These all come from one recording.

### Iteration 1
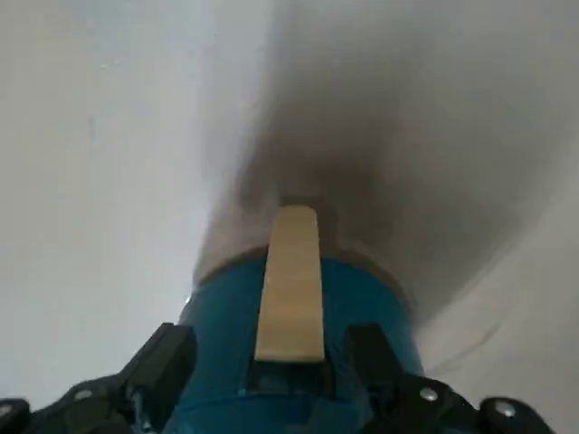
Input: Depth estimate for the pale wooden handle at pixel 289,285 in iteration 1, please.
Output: 20.1 cm
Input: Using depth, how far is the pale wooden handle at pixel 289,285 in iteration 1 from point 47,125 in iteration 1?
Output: 20.9 cm

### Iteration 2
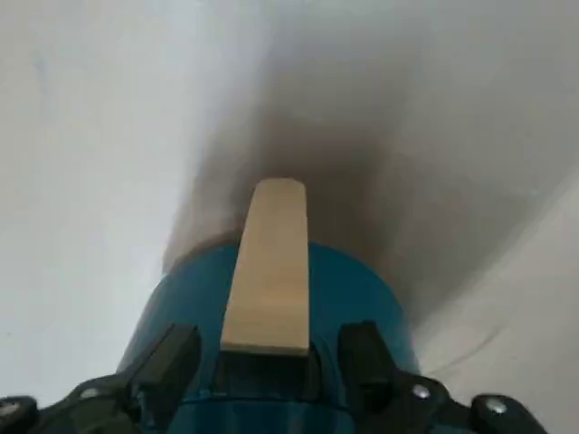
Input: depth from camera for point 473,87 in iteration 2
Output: 20.7 cm

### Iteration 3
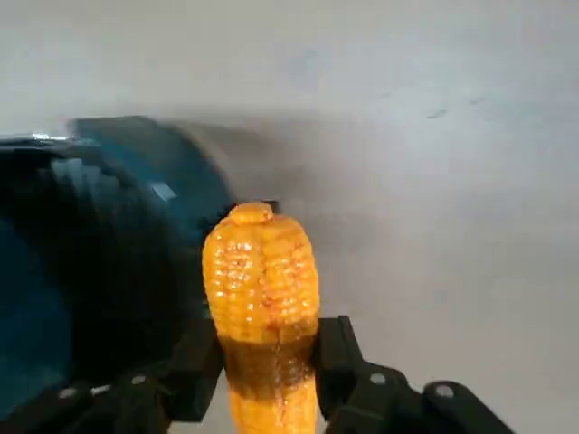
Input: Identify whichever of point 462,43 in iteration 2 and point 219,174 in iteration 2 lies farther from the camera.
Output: point 219,174 in iteration 2
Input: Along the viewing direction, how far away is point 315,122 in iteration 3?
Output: 31.6 cm
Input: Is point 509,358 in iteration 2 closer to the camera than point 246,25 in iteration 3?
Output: no
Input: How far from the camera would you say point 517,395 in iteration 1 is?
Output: 43.2 cm
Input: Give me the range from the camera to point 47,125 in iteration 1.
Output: 24.9 cm
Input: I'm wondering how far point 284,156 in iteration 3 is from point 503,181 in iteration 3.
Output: 20.2 cm
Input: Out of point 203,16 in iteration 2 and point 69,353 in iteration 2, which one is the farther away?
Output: point 69,353 in iteration 2
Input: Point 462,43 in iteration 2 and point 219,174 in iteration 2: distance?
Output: 16.8 cm
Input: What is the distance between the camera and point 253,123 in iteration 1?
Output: 24.4 cm
